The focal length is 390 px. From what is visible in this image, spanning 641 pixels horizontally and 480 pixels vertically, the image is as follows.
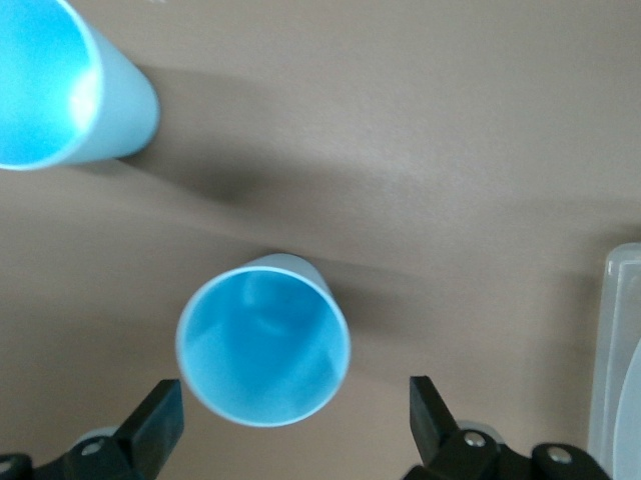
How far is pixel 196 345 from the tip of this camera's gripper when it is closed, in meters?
0.068

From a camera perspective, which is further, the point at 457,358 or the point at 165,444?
the point at 457,358

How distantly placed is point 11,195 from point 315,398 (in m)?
0.235

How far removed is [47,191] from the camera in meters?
0.251

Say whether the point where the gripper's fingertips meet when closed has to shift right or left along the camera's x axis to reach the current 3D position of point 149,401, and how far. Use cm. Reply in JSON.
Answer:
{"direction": "left", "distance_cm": 4.7}

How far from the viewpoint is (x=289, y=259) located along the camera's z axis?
0.241 meters

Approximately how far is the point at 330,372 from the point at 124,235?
163 millimetres

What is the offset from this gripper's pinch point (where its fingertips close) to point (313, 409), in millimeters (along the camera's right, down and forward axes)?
(7, 19, 17)

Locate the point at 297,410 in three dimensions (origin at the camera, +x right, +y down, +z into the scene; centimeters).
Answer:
(-1.2, 8.1, 18.6)

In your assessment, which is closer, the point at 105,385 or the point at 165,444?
the point at 165,444

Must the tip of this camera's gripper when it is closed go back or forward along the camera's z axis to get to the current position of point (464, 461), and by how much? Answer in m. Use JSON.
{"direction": "back", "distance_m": 0.069}

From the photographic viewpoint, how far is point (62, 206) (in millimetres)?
252

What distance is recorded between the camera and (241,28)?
0.773ft

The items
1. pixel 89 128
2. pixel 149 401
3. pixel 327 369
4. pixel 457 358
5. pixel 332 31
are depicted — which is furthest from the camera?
pixel 457 358

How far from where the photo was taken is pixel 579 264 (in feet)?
0.851

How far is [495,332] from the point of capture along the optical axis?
267mm

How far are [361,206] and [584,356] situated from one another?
0.627 feet

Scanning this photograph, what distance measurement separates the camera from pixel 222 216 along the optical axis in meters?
0.254

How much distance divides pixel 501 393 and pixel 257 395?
180mm

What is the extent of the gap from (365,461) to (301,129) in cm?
24.0

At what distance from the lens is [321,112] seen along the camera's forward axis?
244mm

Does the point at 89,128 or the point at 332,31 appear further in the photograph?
the point at 332,31

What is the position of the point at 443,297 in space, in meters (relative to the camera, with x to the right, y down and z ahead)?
(0.082, 0.038, 0.263)

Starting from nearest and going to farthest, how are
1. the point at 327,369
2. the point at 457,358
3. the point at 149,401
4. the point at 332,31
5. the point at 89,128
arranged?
the point at 149,401, the point at 89,128, the point at 327,369, the point at 332,31, the point at 457,358

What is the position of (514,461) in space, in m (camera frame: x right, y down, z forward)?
(0.050, 0.058, 0.101)

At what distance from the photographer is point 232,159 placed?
0.248 metres

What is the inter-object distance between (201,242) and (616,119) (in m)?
0.279
